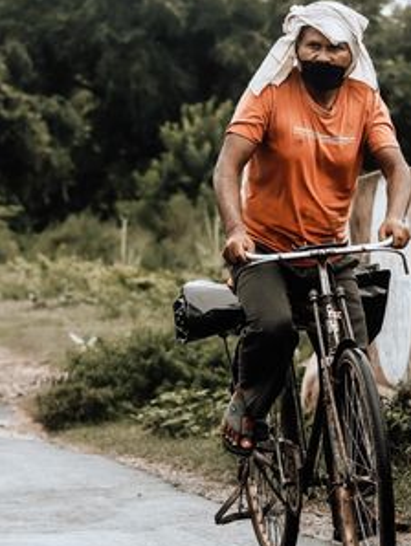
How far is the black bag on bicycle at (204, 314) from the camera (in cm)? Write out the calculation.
Edge pixels: (173, 313), (243, 313)
Real size: about 27.4 cm
Size in the image = 243 - 173 = 70 px
Focal length: about 1990 px
Distance = focal length * real size / size in the image = 1990 * 27.4 / 70 = 778.9 cm
